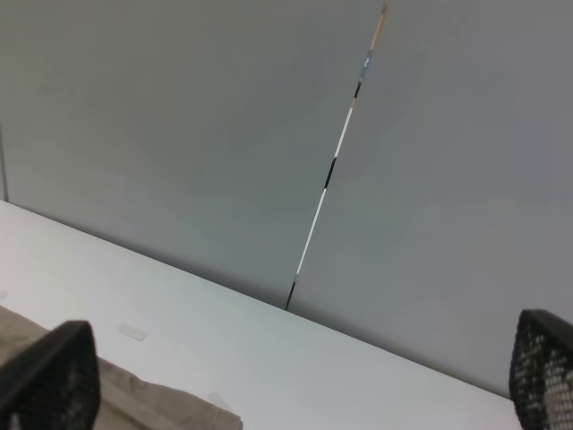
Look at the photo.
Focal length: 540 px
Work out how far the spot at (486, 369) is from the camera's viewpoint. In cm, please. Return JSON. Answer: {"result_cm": 64.9}
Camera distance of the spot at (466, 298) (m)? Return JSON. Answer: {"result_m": 0.605}
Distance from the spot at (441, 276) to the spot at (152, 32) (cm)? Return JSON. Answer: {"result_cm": 39.3}
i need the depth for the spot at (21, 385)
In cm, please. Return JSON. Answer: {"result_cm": 9.5}
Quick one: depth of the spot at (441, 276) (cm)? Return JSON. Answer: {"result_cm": 59.8}
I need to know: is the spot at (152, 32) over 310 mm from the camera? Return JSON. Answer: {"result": true}
